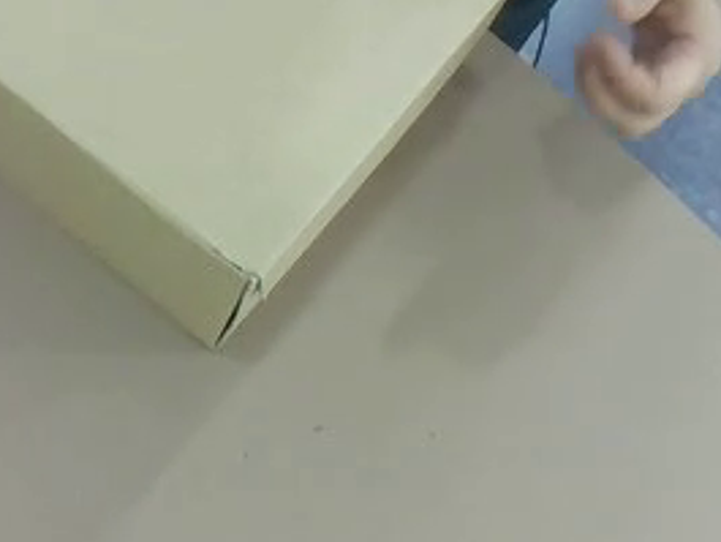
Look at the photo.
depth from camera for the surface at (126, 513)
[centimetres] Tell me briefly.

About 46.0 centimeters from the camera.

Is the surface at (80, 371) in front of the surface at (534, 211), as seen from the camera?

Yep

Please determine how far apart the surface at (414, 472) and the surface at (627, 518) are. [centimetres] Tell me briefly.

Close to 12.7 centimeters.

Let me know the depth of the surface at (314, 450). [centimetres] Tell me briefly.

Estimated at 49.3 centimeters.

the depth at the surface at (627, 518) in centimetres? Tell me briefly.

Estimated at 52.6 centimeters.

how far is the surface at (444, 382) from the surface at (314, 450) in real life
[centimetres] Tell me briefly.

Around 8.0 centimeters, point to point.

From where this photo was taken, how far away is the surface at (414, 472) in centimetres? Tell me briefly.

It's roughly 50.3 centimeters from the lens.

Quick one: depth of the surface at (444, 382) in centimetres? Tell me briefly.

The depth is 52.2 centimeters.

